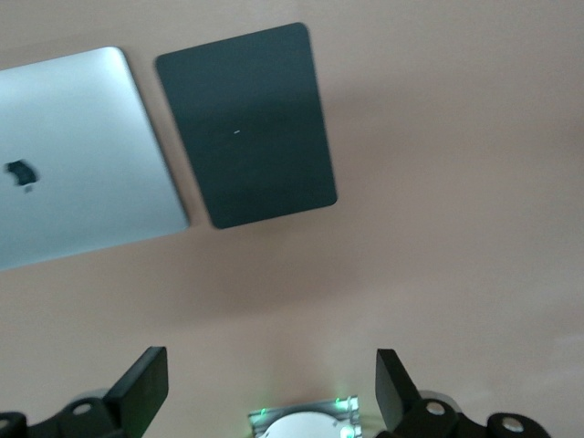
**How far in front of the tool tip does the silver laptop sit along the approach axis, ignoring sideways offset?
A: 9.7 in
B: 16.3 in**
A: 9.7 in

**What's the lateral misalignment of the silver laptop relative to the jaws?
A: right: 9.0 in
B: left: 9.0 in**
B: left: 9.0 in

